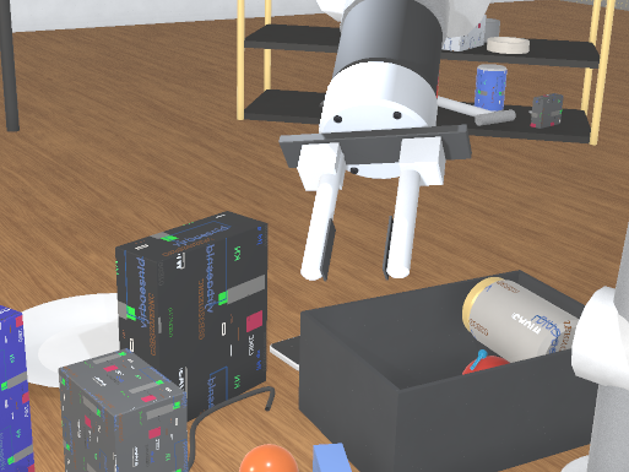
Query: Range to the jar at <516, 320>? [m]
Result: 1.064
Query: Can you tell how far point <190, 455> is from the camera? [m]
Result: 1.016
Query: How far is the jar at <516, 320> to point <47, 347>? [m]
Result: 0.578
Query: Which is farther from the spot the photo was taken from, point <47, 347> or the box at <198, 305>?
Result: point <47, 347>
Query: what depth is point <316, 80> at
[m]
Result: 2.902
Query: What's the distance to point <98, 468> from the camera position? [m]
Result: 0.804
